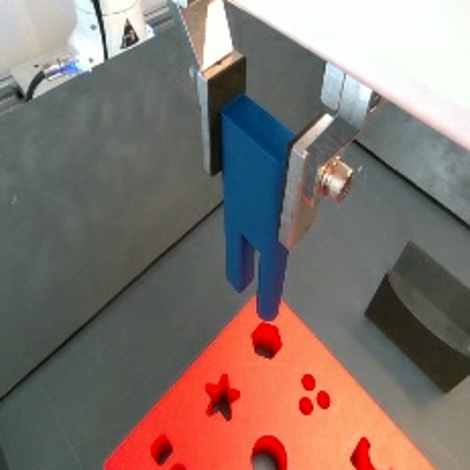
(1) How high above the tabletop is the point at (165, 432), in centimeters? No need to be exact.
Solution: Around 5 cm
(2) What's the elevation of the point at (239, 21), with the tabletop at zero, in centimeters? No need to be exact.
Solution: Around 15 cm
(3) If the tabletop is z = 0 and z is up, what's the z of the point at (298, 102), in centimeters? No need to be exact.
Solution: Around 5 cm
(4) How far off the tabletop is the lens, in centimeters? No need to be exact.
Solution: Around 38 cm
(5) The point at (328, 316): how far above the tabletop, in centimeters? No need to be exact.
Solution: Around 0 cm
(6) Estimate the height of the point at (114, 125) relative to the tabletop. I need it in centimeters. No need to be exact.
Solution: Around 12 cm
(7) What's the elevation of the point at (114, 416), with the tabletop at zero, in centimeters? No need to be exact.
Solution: Around 0 cm
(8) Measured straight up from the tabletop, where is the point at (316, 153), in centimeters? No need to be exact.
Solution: Around 31 cm
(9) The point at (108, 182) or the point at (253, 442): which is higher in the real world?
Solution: The point at (108, 182)
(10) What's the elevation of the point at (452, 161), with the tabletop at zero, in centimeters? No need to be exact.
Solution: Around 6 cm
